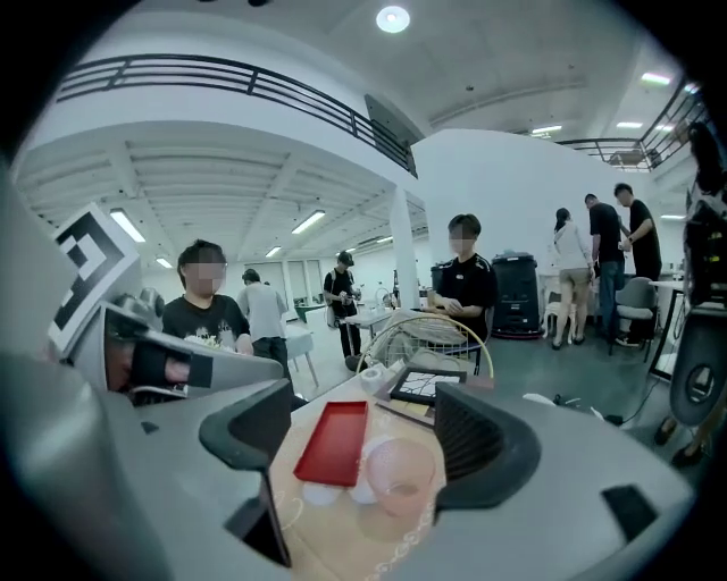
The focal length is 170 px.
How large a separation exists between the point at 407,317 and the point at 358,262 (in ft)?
15.419

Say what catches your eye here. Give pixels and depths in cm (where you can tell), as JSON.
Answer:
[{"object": "translucent pink cup", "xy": [398, 478]}, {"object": "flat red tray", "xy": [333, 441], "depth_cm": 25.6}]

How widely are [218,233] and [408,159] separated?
4.046 m

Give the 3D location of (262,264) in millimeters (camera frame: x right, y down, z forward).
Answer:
(-2964, -839, 4527)

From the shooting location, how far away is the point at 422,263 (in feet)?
14.825

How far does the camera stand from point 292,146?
1.192 metres

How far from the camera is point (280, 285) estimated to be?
4.791m

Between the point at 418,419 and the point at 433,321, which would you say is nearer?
the point at 418,419

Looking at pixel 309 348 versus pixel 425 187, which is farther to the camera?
pixel 425 187

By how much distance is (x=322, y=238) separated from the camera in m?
4.398

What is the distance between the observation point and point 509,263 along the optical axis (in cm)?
161.2

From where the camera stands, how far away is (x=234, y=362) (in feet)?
0.310

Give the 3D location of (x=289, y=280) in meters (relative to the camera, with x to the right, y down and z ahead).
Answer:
(-2.137, -0.364, 4.594)

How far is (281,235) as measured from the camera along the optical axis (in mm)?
3673

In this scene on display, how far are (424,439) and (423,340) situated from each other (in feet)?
2.752

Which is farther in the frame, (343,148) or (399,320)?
(343,148)

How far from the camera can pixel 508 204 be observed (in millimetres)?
1823

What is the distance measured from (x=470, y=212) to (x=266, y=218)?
11.257 ft
